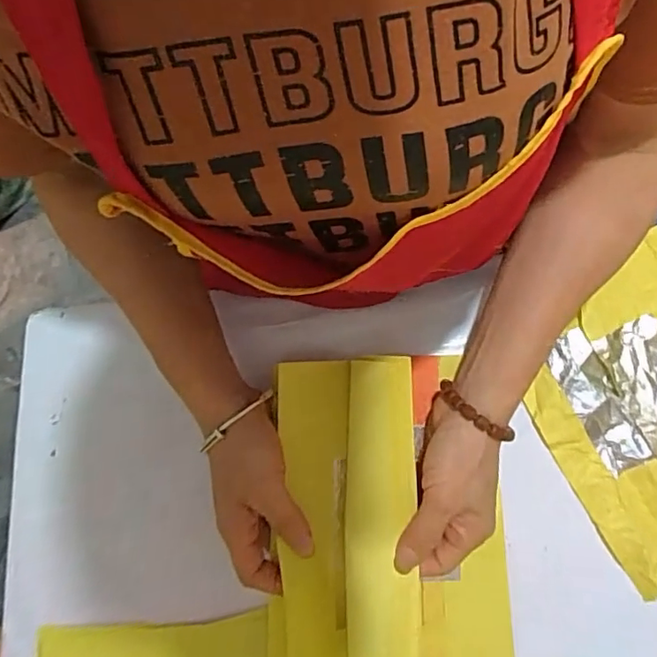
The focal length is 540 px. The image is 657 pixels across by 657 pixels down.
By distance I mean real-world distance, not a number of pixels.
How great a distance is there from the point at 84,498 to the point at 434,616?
261 mm

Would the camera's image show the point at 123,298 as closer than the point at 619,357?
Yes

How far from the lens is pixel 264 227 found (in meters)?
0.215

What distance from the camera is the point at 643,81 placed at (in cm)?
22.5

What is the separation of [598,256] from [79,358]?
392 mm

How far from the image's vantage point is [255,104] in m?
0.167

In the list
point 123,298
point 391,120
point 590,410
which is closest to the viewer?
point 391,120

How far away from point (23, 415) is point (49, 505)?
2.71 inches

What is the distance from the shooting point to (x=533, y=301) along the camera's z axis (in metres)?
0.322

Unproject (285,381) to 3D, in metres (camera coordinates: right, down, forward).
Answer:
(-0.027, 0.032, 0.395)

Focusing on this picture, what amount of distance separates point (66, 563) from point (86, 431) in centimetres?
8.6

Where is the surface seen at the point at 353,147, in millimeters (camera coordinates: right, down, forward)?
(9, -61, 174)

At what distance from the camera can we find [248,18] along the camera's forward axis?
0.148m

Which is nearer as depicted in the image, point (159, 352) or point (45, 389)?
point (159, 352)

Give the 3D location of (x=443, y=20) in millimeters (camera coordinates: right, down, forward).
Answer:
(34, -91, 143)

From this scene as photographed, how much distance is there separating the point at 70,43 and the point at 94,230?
0.205m

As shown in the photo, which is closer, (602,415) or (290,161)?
(290,161)

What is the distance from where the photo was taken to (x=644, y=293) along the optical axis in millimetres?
404

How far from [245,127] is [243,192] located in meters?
0.026

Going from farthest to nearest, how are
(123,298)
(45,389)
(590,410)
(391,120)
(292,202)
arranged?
(45,389) > (590,410) > (123,298) > (292,202) > (391,120)

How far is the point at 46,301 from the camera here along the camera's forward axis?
147.4 centimetres

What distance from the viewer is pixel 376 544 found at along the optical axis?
1.224 ft

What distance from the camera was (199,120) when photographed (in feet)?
0.561
